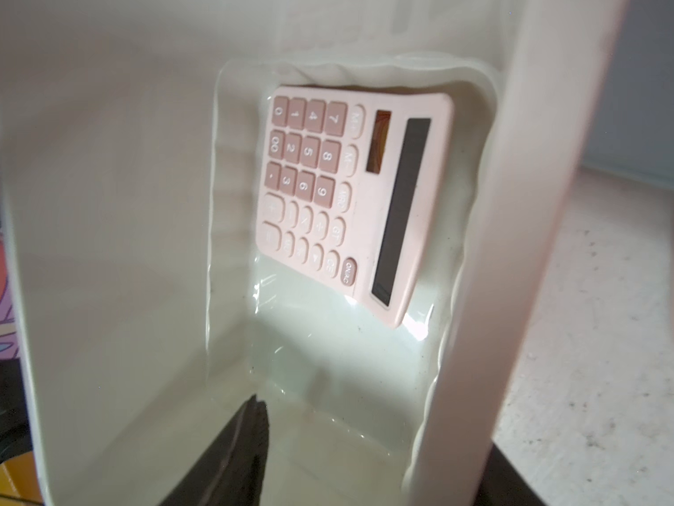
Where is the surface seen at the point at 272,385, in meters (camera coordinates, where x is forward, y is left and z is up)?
(0.266, 0.055, -0.107)

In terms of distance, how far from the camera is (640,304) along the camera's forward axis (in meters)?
0.145

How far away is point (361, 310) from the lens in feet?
0.728

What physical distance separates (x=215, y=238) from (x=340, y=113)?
125 mm

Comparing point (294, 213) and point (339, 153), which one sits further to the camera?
point (294, 213)

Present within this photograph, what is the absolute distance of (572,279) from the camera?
159mm

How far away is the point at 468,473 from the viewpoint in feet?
0.197

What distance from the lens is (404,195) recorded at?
0.163 meters

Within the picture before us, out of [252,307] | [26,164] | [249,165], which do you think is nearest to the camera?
[26,164]

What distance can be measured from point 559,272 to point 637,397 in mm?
74

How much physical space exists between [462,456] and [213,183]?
0.213 metres

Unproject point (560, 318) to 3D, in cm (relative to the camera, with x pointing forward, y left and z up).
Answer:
(16.5, -13.0, -3.5)

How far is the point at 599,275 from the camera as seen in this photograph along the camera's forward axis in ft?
0.499

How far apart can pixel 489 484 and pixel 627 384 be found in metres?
0.160

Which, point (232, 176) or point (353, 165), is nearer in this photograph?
point (353, 165)

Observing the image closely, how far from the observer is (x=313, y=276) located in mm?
205

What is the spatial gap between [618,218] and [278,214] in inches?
7.83

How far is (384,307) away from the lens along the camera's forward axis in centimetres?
18.1

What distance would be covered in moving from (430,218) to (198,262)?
165 millimetres

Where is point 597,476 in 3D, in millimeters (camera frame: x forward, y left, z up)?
(168, -156, -124)

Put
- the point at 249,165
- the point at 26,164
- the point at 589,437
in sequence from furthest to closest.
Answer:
the point at 249,165
the point at 589,437
the point at 26,164

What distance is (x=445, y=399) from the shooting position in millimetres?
59

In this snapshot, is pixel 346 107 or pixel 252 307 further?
pixel 252 307
